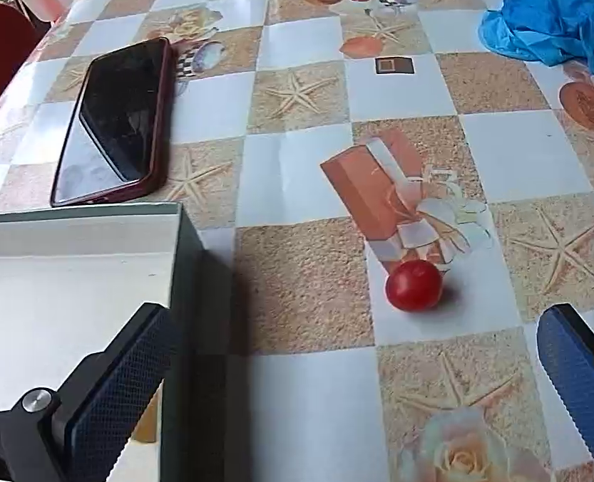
Operator: Find the depth of the spot at 136,227. Round it.
Robot: 8 inches
Operator: How far into the scene is the spot at 510,27, counting from the camera? Round it.
Robot: 10 inches
Operator: Work out how far the spot at 506,448 is from the camera's viewpoint. Round it.
Robot: 6 inches
Operator: Find the distance between the spot at 38,65 and the spot at 132,270. Round it.
Robot: 11 inches
Operator: what depth is the spot at 38,65 at
Round it.
Robot: 14 inches
Operator: From where this photo was taken, how far away is the spot at 272,314? Round it.
Robot: 8 inches
Operator: please estimate depth for the spot at 252,49
Round it.
Robot: 12 inches
